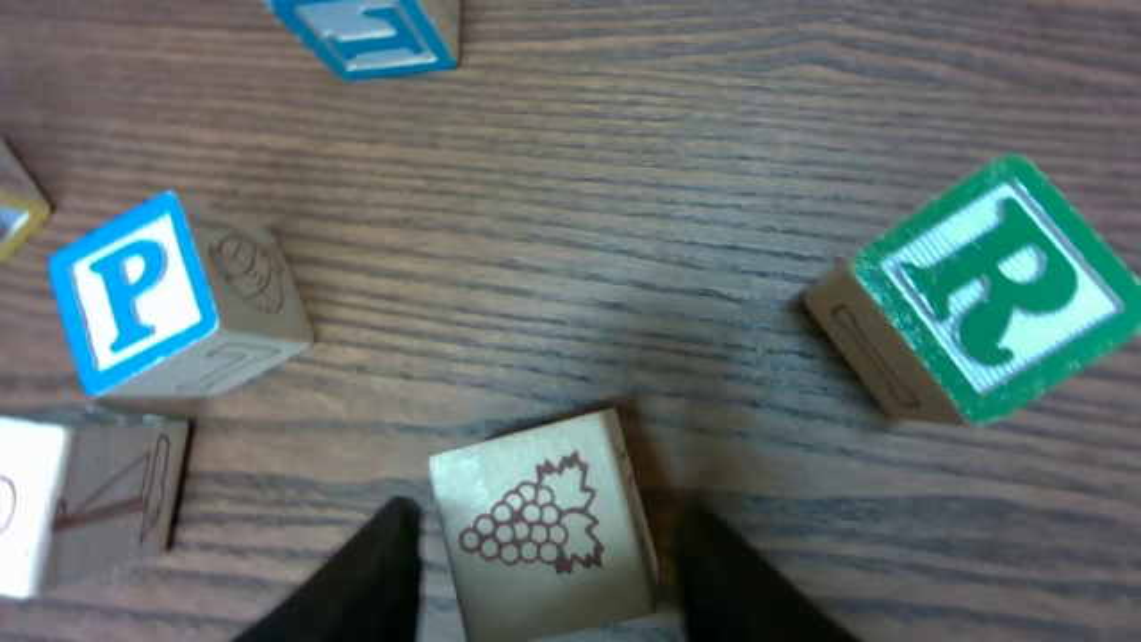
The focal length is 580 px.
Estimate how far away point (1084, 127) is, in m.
0.109
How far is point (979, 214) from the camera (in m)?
0.082
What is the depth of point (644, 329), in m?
0.117
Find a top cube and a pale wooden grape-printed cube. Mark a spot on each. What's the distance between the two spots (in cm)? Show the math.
Top cube: pixel (378, 38), depth ≈ 12.1 cm
Pale wooden grape-printed cube: pixel (553, 559), depth ≈ 8.5 cm
Difference across the image ≈ 10.2 cm
Depth difference = 12.1 - 8.5 = 3.6 cm
Total distance = √(difference across the image² + depth difference²) = √(10.2² + 3.6²) = 10.8 cm
